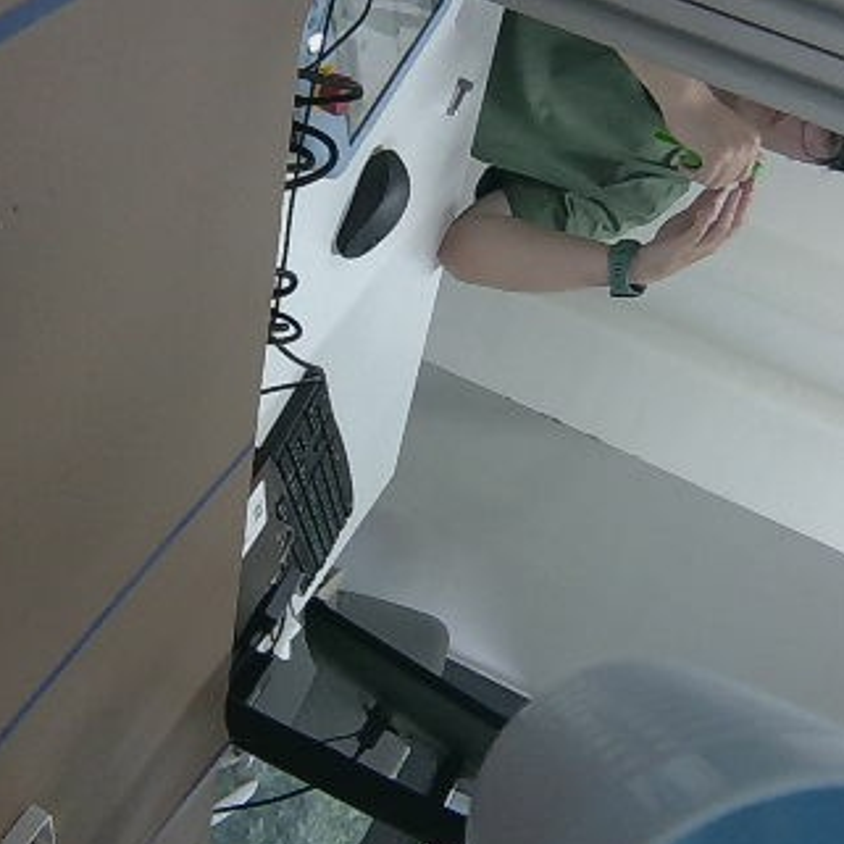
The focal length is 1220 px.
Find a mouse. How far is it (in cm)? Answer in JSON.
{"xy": [382, 187], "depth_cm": 111.5}
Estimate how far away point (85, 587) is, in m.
0.654
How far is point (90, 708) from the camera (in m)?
0.738
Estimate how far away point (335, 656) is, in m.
1.093
